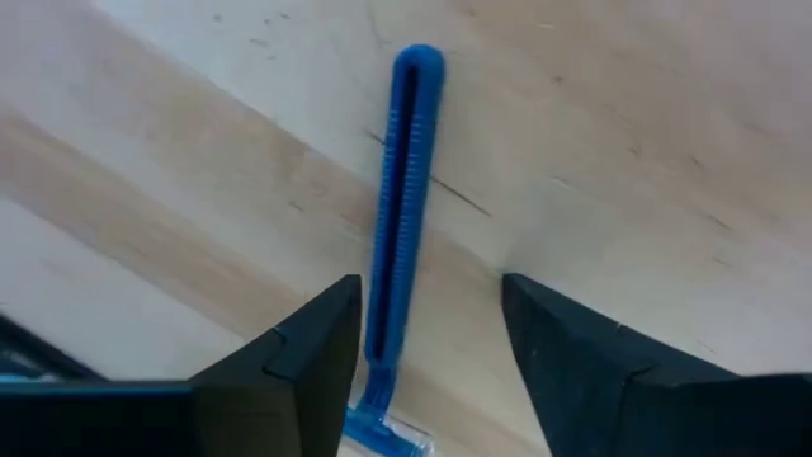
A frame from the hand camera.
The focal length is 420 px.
Input: I want to know the distance between the gripper fingertips and the dark-blue razor at column 396, row 191. In cm, please. No need to be exact. Answer in JSON.
Output: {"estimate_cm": 3}
